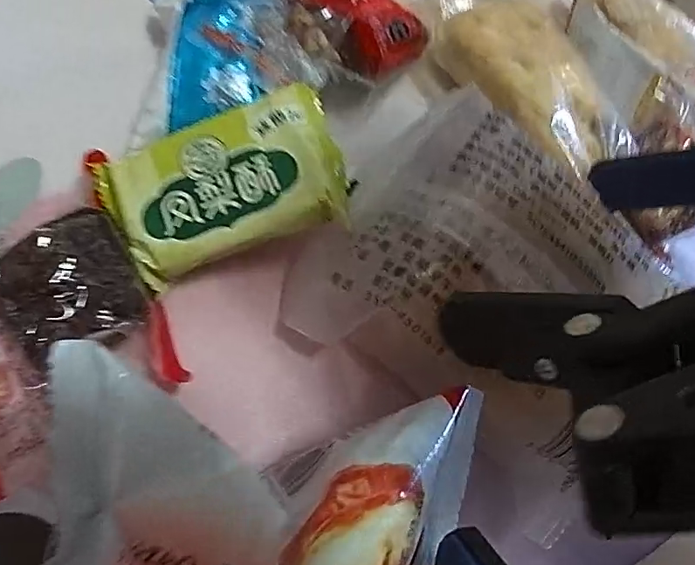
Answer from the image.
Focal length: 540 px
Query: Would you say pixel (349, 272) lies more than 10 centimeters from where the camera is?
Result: Yes
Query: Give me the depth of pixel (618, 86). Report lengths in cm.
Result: 21.1 centimeters
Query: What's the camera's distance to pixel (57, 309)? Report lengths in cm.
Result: 12.6 centimeters
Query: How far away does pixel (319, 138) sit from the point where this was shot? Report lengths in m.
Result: 0.149 meters
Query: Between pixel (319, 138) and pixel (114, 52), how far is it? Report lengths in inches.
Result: 3.6 inches
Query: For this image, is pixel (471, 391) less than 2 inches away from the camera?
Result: No
